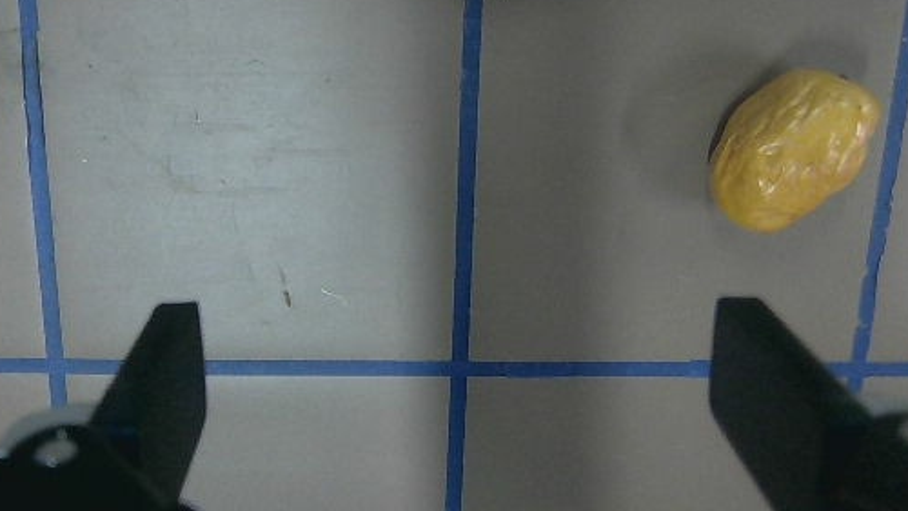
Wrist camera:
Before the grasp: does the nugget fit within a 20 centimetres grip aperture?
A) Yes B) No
A)
